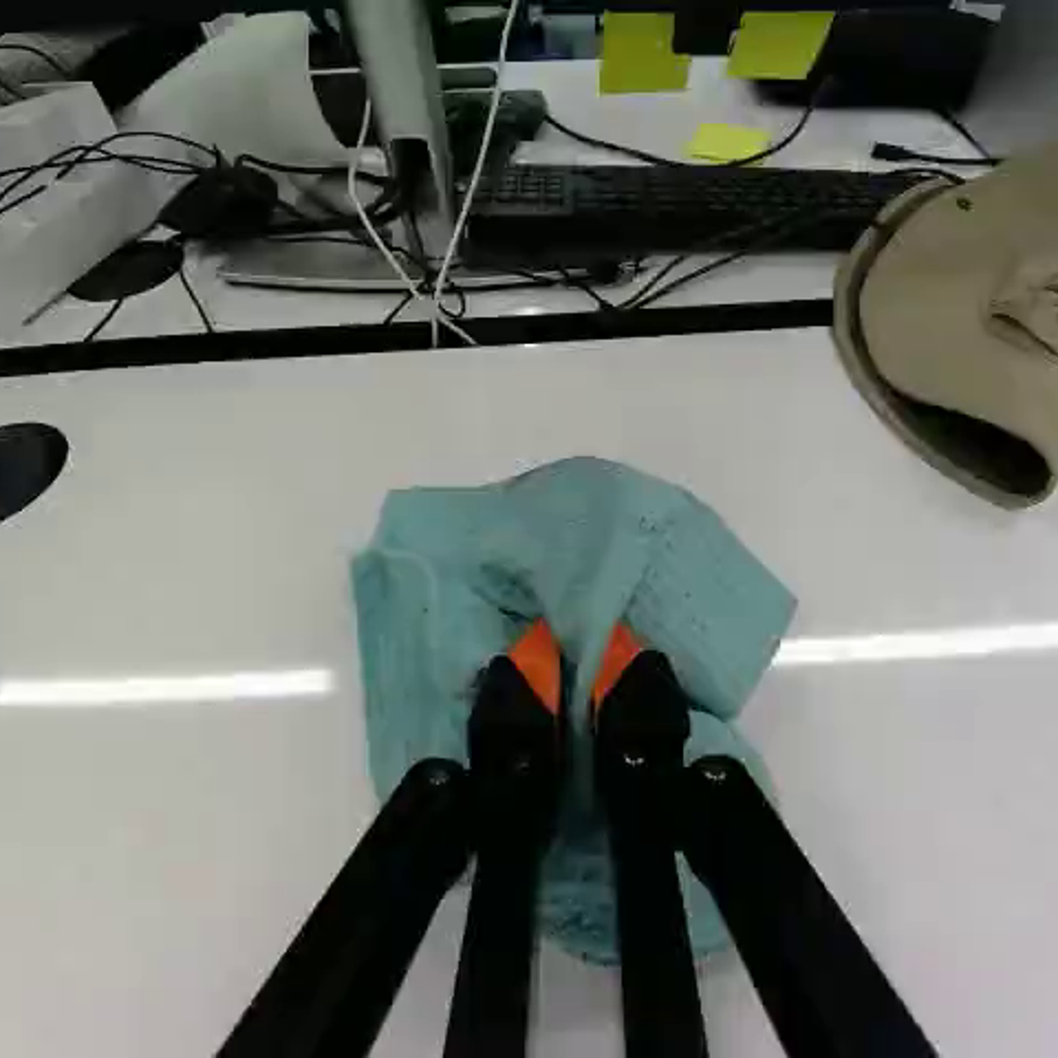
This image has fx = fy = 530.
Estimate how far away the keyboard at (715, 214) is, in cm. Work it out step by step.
True span ≈ 31.8 cm
Endpoints: (470, 214), (876, 214)
Span in pixels = 876 − 470 = 406 px
Depth = focal length × true span / span in pixels = 530 × 31.8 / 406 = 41.5 cm
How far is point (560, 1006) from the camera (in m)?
0.17
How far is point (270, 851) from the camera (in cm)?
19.5
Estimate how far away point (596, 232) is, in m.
0.41
